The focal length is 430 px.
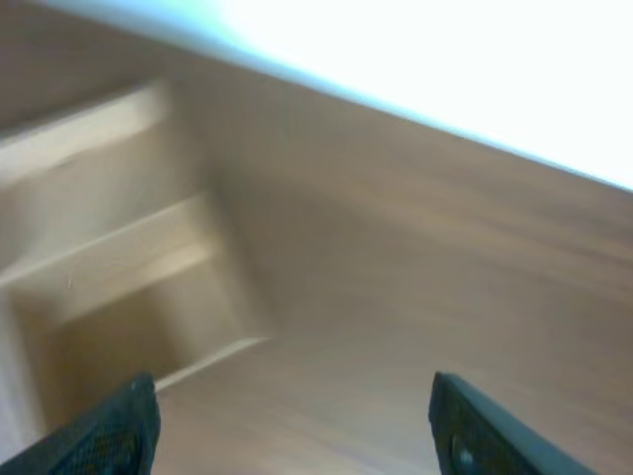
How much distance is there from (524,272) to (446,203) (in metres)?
0.117

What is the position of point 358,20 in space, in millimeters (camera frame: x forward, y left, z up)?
(454, -44, 230)

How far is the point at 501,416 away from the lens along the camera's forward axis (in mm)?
73

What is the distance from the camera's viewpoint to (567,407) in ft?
1.531

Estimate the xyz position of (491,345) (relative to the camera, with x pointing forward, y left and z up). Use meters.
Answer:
(0.473, -0.190, -0.117)

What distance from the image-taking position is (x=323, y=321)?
45.8 centimetres

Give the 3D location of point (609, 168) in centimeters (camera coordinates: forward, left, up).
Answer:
(53.0, -35.5, 8.4)

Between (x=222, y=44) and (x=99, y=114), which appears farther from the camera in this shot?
(x=222, y=44)

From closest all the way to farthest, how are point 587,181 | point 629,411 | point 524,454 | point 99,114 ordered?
point 524,454, point 99,114, point 629,411, point 587,181

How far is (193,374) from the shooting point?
429 millimetres

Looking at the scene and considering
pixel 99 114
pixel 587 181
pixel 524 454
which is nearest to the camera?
pixel 524 454

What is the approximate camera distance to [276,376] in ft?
1.437

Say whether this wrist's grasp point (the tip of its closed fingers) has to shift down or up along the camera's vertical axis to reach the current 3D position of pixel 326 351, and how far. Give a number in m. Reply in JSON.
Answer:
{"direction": "down", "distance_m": 0.085}

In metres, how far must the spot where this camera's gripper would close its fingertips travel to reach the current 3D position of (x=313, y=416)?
0.368

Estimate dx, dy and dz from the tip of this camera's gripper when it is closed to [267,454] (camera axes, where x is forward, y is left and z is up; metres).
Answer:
(0.324, 0.044, -0.179)

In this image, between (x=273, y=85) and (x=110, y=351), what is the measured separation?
1.164 ft

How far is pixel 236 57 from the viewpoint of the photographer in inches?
20.68

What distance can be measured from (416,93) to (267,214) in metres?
0.237

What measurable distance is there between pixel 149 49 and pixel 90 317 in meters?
0.326

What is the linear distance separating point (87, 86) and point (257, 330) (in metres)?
0.351

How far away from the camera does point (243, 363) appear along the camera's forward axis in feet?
1.434

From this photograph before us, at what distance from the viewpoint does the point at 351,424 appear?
43.5 cm

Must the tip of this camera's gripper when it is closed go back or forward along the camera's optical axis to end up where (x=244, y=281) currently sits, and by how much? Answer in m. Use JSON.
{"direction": "forward", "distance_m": 0.363}

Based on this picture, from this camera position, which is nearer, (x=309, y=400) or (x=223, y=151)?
(x=309, y=400)

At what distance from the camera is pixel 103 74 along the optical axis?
499 millimetres

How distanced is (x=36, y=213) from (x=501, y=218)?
52.6cm

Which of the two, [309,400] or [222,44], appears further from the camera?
[222,44]
